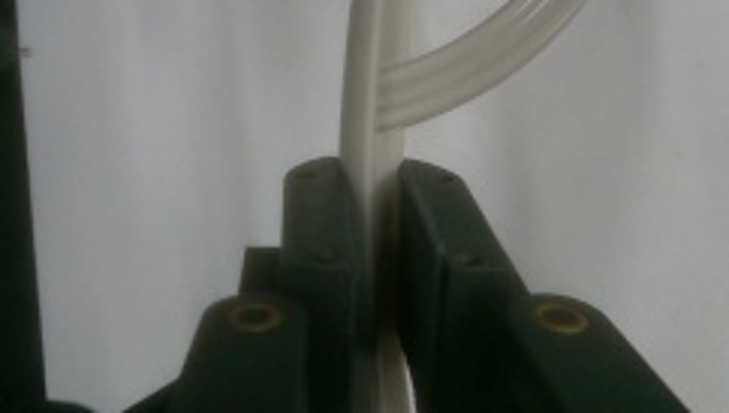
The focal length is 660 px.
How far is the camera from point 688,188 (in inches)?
8.17

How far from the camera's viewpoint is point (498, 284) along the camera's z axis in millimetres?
72

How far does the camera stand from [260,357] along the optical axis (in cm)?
6.1

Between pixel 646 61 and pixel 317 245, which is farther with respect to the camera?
pixel 646 61

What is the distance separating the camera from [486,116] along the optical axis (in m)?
0.201

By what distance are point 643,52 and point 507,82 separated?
44 mm

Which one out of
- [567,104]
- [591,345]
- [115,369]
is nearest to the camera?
[591,345]

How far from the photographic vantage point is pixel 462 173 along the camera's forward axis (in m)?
0.199

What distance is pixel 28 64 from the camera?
0.185 metres

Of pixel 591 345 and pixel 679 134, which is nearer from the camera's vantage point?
pixel 591 345

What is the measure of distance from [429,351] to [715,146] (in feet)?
0.554

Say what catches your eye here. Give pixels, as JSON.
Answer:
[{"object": "hanger", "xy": [369, 31]}]

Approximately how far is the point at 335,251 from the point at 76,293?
5.29 inches

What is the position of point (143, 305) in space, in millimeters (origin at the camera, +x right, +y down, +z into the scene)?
(-63, 28, 184)

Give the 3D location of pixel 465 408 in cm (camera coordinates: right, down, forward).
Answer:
(1.1, 2.3, 7.7)

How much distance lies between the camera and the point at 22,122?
0.183 meters

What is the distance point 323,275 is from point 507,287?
0.065ft

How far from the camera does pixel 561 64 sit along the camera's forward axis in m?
0.205
